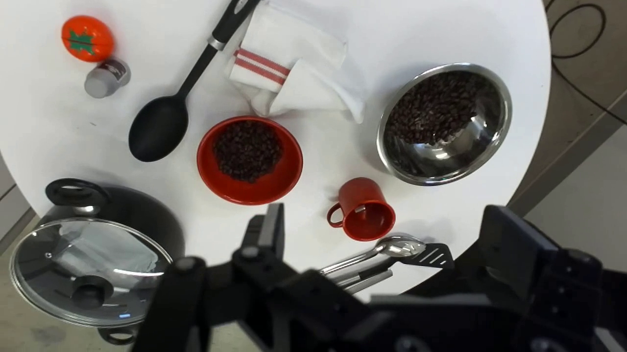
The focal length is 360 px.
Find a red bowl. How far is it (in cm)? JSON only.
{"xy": [289, 171], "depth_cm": 60.4}
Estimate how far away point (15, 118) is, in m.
0.552
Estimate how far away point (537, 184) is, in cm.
161.1
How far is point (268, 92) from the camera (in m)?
0.526
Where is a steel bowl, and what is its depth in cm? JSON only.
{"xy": [441, 168], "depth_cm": 61.8}
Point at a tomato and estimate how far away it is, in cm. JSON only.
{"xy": [98, 36], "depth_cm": 47.4}
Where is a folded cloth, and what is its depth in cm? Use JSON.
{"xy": [294, 44], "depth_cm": 50.4}
